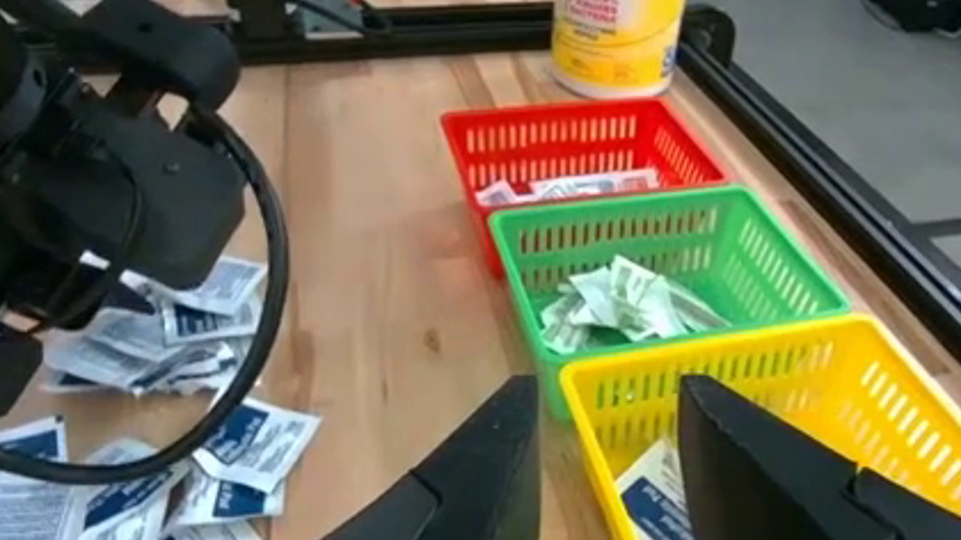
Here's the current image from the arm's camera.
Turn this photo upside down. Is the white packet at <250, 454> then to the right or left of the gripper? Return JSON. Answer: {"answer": "right"}
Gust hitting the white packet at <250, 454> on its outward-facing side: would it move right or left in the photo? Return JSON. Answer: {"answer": "right"}
